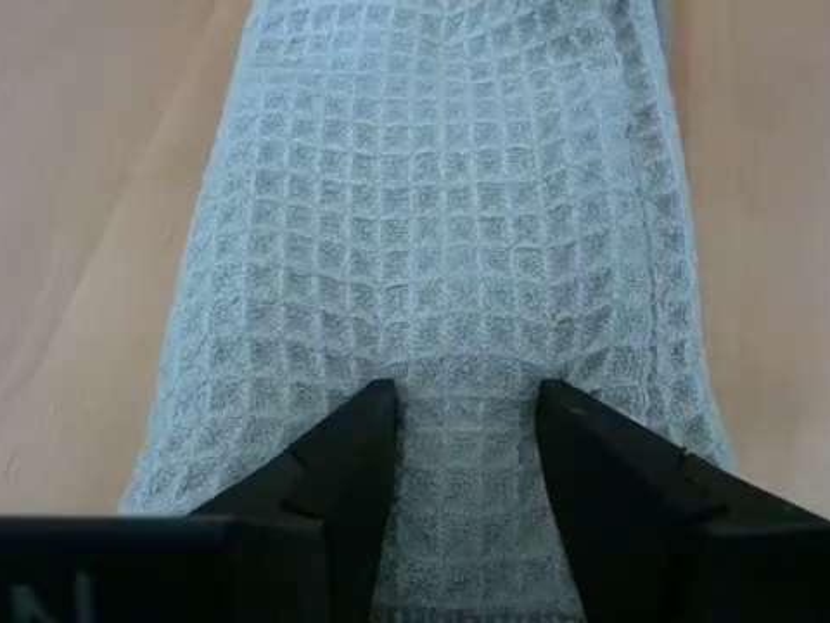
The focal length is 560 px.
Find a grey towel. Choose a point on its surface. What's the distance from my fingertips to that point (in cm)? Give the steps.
Where the fingertips would meet: pixel (464, 414), depth ≈ 11.0 cm
Grey towel: pixel (440, 236), depth ≈ 11.7 cm
Ahead = object depth − fingertip depth = 11.7 − 11.0 = 0.7 cm
Right of the fingertips ≈ -0.4 cm
Down from the fingertips ≈ -3.6 cm
Distance = √(ahead² + right² + down²) = √(0.7² + (-0.4)² + (-3.6)²) = 3.7 cm
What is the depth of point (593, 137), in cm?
12.2
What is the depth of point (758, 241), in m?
0.123
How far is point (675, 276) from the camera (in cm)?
10.9
